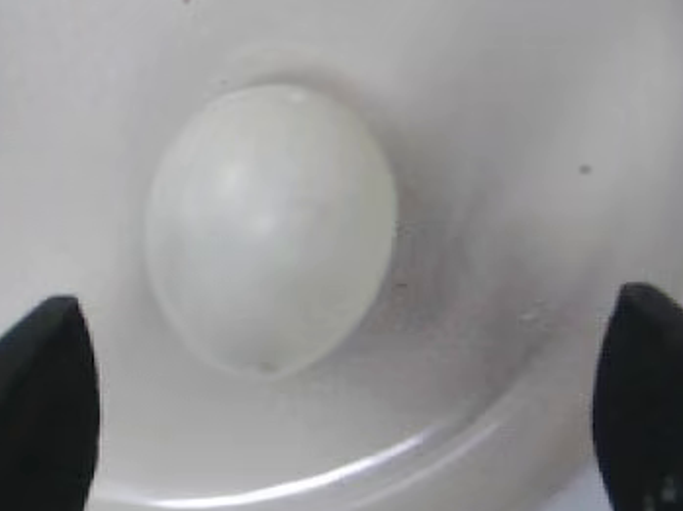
Operator: How much further along its pointing direction must the tool tip go to reach the level of the egg, in mm? A rough figure will do. Write numbers in words.
Robot: Ninety-eight millimetres.
Operator: Is the gripper pointing at the egg tightly enough, meaning within 17 millimetres? (Y/N)
Robot: N.
